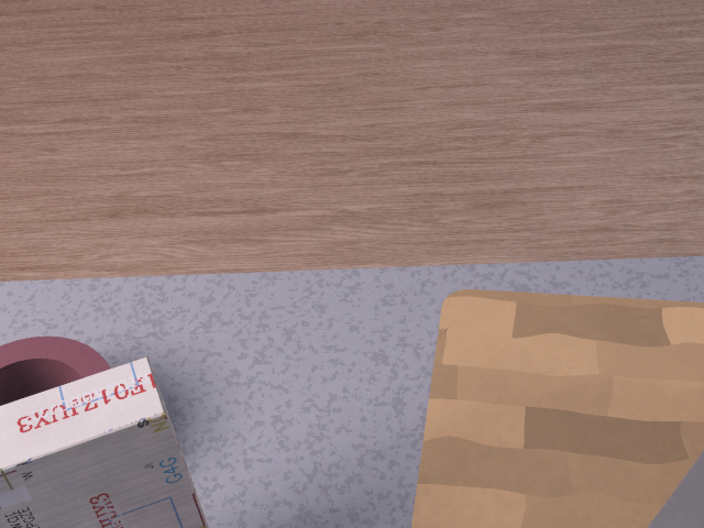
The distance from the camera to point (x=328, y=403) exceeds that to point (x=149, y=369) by one hundred ninety-one millimetres.
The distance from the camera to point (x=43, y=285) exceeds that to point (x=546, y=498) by one hundred fifty-five millimetres.
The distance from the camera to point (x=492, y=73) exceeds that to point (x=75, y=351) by one thousand four hundred fifty-three millimetres.
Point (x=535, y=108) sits two thousand seventy-three millimetres from the camera.
